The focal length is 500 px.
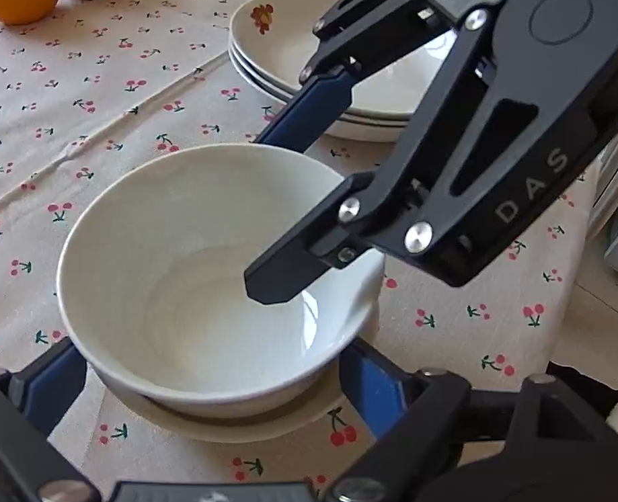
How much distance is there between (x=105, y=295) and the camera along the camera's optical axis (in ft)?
0.539

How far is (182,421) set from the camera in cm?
14.0

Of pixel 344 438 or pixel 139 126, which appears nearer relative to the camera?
pixel 344 438

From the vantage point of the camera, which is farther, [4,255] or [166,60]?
[166,60]

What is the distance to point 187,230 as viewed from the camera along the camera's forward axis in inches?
7.58

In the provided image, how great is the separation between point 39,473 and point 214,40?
0.391m

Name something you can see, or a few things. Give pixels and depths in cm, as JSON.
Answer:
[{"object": "plain white bowl", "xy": [212, 273], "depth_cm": 19.5}]

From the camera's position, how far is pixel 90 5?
414mm

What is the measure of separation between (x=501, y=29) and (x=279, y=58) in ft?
0.906

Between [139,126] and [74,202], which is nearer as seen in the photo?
[74,202]

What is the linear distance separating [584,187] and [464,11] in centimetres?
27.1

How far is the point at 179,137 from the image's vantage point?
30.6 centimetres

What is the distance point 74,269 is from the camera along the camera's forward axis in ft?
0.504

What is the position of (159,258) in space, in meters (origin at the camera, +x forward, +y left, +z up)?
(0.187, 0.057, -0.003)

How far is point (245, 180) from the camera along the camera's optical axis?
0.192 metres

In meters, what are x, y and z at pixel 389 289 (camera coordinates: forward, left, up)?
(0.258, -0.042, -0.020)

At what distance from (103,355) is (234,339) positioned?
5.4 centimetres

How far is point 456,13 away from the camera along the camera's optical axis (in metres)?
0.127
